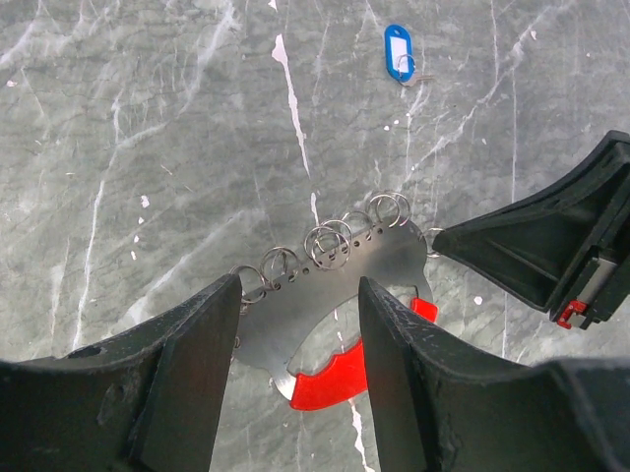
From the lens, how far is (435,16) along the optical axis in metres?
0.320

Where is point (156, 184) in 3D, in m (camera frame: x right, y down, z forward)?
(-0.090, -0.031, 0.218)

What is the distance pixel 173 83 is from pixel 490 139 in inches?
9.78

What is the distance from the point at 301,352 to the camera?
0.233m

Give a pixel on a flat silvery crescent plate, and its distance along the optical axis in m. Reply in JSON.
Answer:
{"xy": [335, 280], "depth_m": 0.247}

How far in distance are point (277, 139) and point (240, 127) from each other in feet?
0.079

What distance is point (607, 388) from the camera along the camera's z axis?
1.31 inches

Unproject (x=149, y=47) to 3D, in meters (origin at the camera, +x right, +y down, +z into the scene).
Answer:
(-0.099, -0.115, 0.229)

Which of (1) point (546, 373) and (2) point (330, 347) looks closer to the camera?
(1) point (546, 373)

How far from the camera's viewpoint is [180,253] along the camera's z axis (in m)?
0.217

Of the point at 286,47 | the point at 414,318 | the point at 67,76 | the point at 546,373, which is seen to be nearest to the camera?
the point at 546,373

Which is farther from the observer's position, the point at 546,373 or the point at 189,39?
the point at 189,39

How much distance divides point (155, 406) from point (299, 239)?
179 mm

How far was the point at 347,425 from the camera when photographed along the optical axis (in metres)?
0.236

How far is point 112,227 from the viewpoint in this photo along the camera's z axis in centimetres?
20.6

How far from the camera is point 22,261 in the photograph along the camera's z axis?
0.189 m

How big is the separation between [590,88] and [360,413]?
38.6 centimetres

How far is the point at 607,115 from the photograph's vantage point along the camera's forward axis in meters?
0.386

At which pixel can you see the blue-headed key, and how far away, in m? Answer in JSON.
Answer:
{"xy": [398, 52], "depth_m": 0.294}
